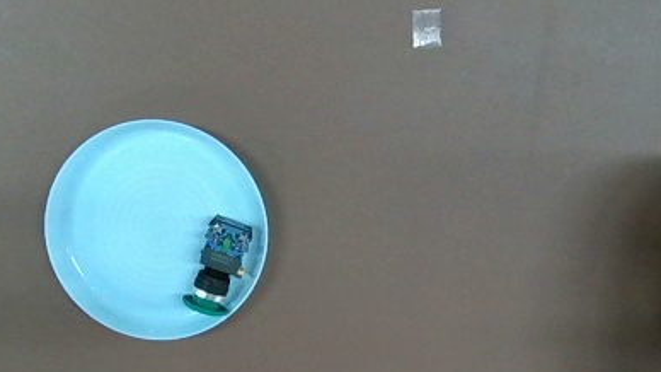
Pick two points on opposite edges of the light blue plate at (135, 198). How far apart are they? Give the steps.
Real span ≈ 18.3 cm
Edge pixels: (156, 120), (156, 338)
Span in pixels = 338 − 120 = 218 px
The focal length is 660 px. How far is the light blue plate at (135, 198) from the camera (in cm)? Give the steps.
Distance from the camera = focal length × real span / span in pixels = 660 × 18.3 / 218 = 55.4 cm
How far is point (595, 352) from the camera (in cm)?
57.5
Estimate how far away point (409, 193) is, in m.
0.55
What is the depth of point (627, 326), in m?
0.57
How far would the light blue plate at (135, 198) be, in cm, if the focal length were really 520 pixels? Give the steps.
Distance from the camera = focal length × real span / span in pixels = 520 × 18.3 / 218 = 43.7 cm
